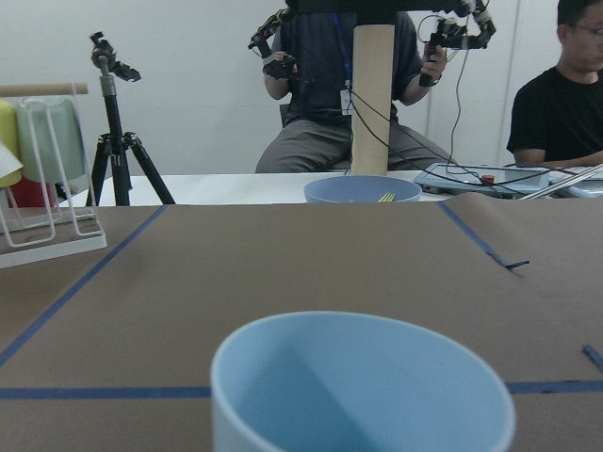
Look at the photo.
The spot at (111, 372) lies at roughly 29.7 centimetres from the camera.
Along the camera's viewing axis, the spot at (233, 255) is 48.5 centimetres out.
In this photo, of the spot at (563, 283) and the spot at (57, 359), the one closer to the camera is the spot at (57, 359).
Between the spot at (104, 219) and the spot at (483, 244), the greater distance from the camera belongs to the spot at (104, 219).
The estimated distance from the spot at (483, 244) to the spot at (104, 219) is 50.3 centimetres.
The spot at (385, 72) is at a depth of 113.5 centimetres.
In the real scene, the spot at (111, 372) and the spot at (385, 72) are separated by 103.6 centimetres, point to point.
